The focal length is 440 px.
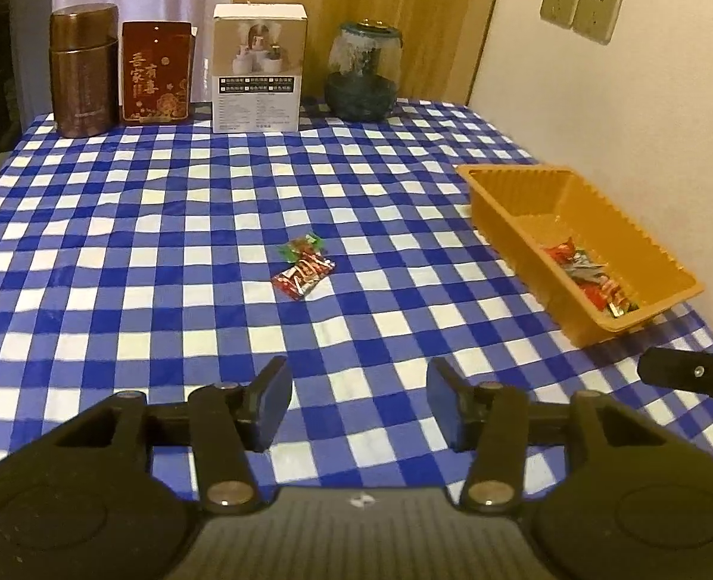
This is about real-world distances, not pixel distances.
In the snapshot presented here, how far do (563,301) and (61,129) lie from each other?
714 millimetres

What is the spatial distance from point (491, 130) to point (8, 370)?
847 millimetres

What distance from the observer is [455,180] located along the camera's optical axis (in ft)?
2.025

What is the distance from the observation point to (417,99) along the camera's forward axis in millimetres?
849

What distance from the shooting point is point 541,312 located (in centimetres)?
43.2

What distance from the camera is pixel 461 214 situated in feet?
1.810

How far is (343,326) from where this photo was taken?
0.384 m

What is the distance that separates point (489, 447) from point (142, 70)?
0.678m

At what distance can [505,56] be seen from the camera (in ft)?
2.464

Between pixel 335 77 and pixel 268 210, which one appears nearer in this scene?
pixel 268 210

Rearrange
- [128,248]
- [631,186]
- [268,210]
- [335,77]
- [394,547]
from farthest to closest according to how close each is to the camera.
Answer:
[335,77] > [631,186] > [268,210] > [128,248] > [394,547]

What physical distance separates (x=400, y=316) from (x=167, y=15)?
1.420m

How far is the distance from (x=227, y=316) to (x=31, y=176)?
0.376 metres

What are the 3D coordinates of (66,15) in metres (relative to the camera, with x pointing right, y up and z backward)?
(-0.411, 0.373, -0.434)

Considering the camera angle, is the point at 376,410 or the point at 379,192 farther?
the point at 379,192

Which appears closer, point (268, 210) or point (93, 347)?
point (93, 347)

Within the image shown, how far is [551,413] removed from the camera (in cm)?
9.1

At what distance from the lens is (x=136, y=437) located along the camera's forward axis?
0.075 m

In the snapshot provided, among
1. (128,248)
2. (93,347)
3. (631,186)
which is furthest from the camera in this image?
(631,186)

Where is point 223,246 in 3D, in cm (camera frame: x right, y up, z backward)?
(-13.5, 4.3, -43.7)

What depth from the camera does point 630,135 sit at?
0.536 metres

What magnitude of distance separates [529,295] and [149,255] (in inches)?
15.49

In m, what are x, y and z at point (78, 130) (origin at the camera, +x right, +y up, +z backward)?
(-0.422, 0.233, -0.546)
